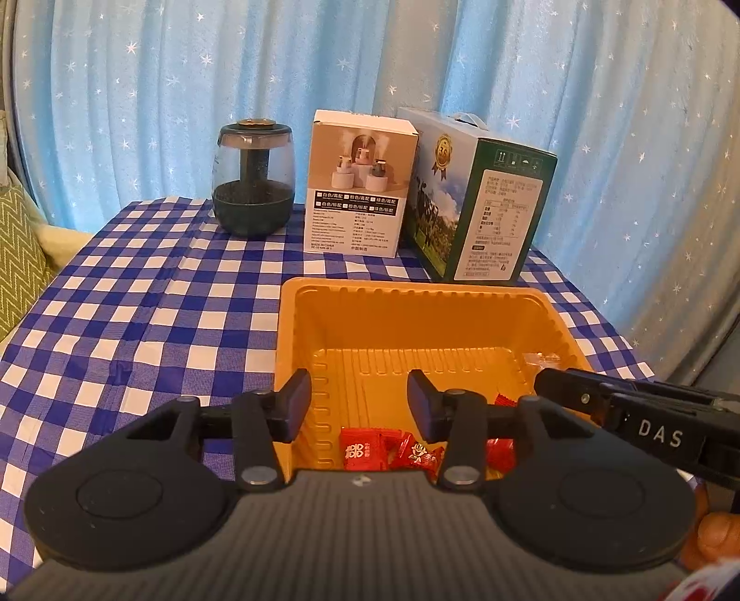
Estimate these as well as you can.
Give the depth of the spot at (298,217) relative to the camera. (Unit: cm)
56.2 cm

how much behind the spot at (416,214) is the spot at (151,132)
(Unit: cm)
20.1 cm

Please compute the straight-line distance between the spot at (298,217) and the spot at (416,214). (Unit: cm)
19.8 cm

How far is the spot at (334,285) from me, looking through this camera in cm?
30.6 cm

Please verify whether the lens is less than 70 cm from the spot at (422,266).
yep

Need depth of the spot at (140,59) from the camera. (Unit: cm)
56.6 cm

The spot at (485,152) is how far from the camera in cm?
34.1 cm

